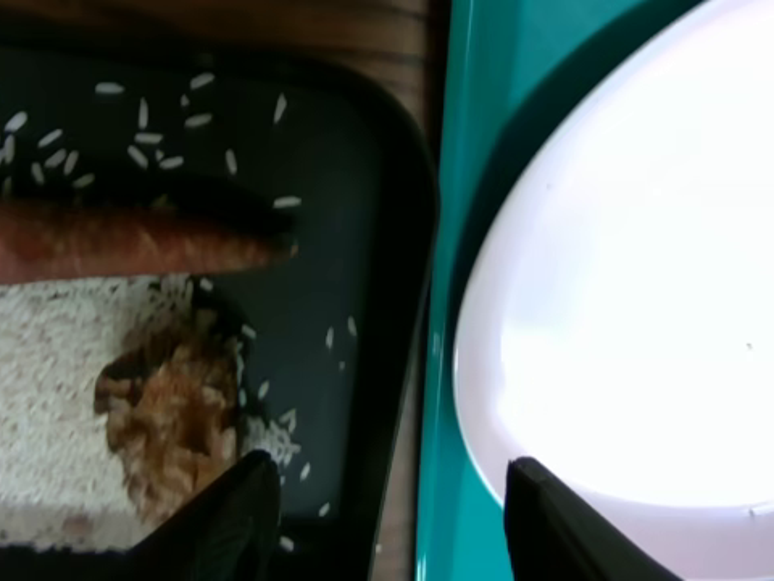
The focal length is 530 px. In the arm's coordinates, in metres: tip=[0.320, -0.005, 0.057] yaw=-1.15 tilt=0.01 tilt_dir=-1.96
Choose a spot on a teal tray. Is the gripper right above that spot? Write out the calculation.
Teal tray: pixel (537, 49)
Going straight down, the gripper lands at: (389, 312)
Offset right in the image ≈ 0.032 m
Offset up in the image ≈ 0.070 m
Image right, in the arm's axes = (cos(yaw), sin(yaw)) = (cos(-1.15), sin(-1.15)) = (0.408, -0.913)
Image up, in the arm's axes = (-sin(yaw), cos(yaw)) = (0.913, 0.408)
Move = offset right × image right + offset up × image up = 0.032 × (0.408, -0.913) + 0.070 × (0.913, 0.408) = (0.077, -0.001) m
New position = tip + move = (0.320, -0.005) + (0.077, -0.001) = (0.397, -0.006) m
Distance to move = √(0.077² + (-0.001)²) = 0.077 m
Lined up (within 0.02 m)? 0.077 ≥ 0.02, so no
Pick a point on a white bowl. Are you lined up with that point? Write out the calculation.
White bowl: pixel (679, 362)
Going straight down, the gripper lands at: (389, 312)
Offset right in the image ≈ 0.086 m
Offset up in the image ≈ -0.013 m
Image right, in the arm's axes = (cos(yaw), sin(yaw)) = (cos(-1.15), sin(-1.15)) = (0.408, -0.913)
Image up, in the arm's axes = (-sin(yaw), cos(yaw)) = (0.913, 0.408)
Move = offset right × image right + offset up × image up = 0.086 × (0.408, -0.913) + (-0.013) × (0.913, 0.408) = (0.023, -0.084) m
New position = tip + move = (0.320, -0.005) + (0.023, -0.084) = (0.343, -0.089) m
Distance to move = √(0.023² + (-0.084)²) = 0.087 m
Lined up (within 0.02 m)? 0.087 ≥ 0.02, so no
